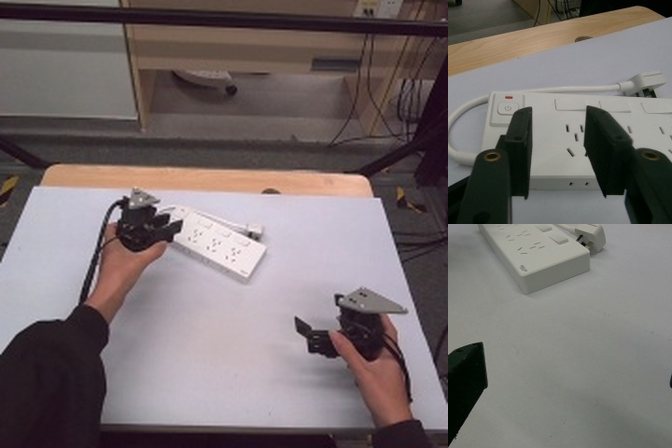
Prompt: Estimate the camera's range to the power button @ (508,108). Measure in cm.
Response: 17.5 centimetres.

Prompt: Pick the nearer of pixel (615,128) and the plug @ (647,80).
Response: Pixel (615,128).

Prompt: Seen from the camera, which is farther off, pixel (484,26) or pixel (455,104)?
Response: Pixel (484,26).

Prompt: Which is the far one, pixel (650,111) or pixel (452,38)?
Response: Pixel (452,38).

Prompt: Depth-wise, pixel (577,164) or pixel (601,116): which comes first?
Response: Pixel (601,116).

